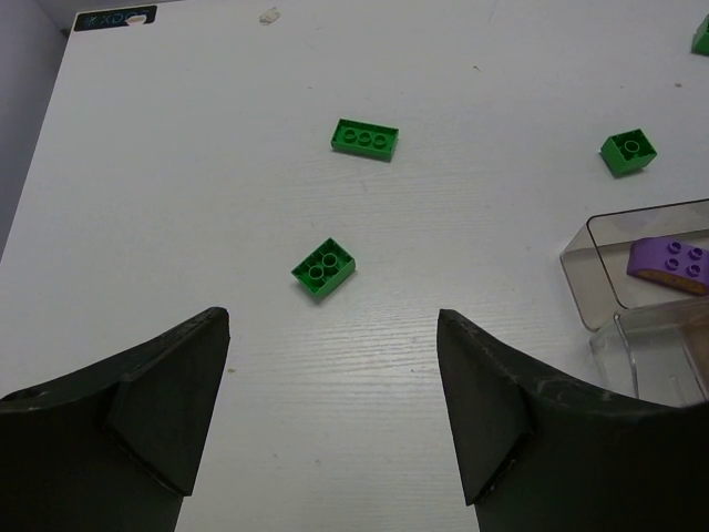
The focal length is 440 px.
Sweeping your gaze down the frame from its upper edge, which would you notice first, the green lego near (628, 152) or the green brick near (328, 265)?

The green lego.

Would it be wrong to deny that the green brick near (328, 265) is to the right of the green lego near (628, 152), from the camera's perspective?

No.

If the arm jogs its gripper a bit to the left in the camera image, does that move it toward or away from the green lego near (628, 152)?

Away from.

